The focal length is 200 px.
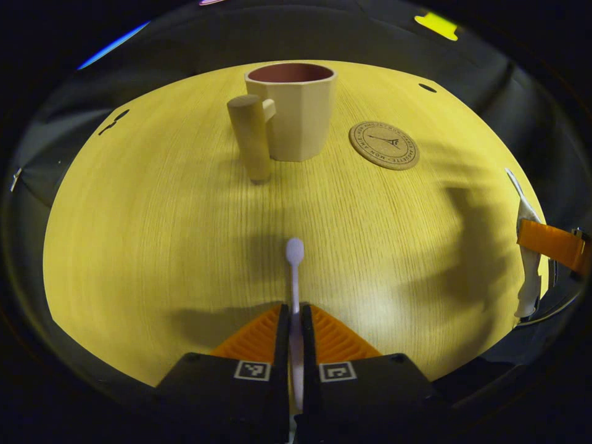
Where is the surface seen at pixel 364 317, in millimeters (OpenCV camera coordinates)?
(55, 88, 136)

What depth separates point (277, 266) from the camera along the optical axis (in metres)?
0.153

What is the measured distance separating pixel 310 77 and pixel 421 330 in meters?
0.279

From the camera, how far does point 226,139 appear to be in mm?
207

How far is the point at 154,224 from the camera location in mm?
168

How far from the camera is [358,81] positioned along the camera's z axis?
0.271 m

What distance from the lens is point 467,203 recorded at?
17.4 cm

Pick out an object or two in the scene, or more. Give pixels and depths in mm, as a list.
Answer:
- coaster (384, 145): 201 mm
- toothbrush (293, 271): 146 mm

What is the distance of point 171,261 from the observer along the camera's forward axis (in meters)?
0.154

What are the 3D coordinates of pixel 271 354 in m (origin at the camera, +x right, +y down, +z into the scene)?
(-0.013, 0.075, 0.077)

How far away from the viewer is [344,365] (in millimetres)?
62

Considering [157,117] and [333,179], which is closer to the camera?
[333,179]

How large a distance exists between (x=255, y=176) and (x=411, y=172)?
16.7 cm

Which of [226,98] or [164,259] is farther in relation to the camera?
[226,98]

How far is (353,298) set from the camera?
14.2cm

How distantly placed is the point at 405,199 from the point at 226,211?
173 millimetres

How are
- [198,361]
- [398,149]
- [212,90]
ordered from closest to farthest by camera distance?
[198,361], [398,149], [212,90]

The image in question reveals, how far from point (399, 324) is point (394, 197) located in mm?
136
